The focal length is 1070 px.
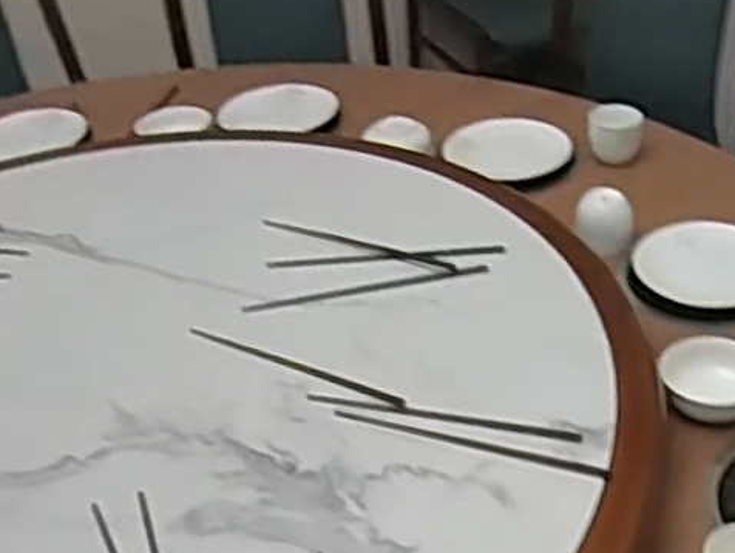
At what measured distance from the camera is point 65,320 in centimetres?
131.0

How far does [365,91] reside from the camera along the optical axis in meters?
1.97

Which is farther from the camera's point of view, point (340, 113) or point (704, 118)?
point (704, 118)

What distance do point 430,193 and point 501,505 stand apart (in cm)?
59.0

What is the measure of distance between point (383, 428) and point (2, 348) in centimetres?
49.0

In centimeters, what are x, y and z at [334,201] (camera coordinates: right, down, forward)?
(-4.3, -10.0, 147.6)

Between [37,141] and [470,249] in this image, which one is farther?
[37,141]

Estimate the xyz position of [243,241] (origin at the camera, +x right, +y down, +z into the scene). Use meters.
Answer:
(-0.160, -0.044, 1.440)

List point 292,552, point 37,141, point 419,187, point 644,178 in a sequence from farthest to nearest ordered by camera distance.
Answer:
point 37,141 → point 644,178 → point 419,187 → point 292,552

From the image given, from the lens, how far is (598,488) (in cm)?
96.1

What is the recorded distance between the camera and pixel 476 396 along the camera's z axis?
1.10m

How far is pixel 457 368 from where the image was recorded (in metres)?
1.15

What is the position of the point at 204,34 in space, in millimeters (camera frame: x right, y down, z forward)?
(-353, -531, 2490)

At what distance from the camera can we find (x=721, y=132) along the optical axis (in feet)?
7.21

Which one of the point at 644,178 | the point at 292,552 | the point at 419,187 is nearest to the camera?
the point at 292,552

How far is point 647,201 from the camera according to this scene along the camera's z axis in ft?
5.36

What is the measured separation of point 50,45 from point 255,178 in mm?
1156

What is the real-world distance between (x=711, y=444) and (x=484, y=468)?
26.6 cm

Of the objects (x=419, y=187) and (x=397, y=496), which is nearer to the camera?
(x=397, y=496)

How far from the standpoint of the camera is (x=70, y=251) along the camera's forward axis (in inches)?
58.35

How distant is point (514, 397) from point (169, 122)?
0.97 metres

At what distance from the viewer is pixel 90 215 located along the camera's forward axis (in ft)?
5.03

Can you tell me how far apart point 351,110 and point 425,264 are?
2.140 feet
